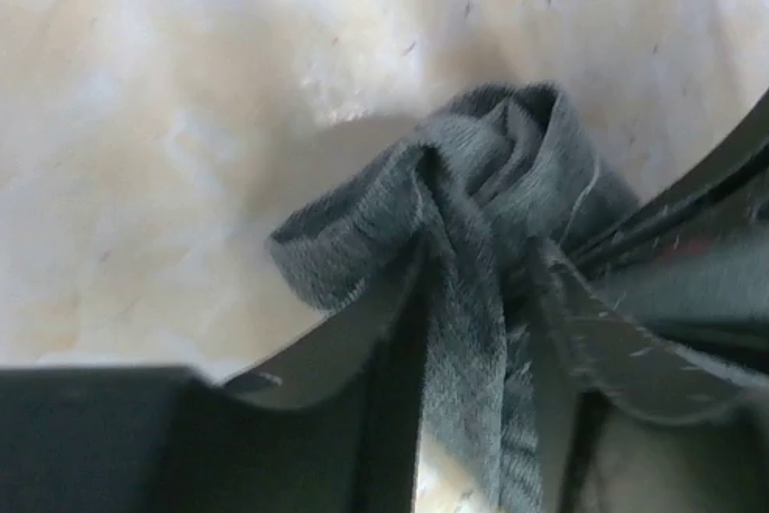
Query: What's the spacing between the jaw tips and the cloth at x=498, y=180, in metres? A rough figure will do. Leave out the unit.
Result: 0.02
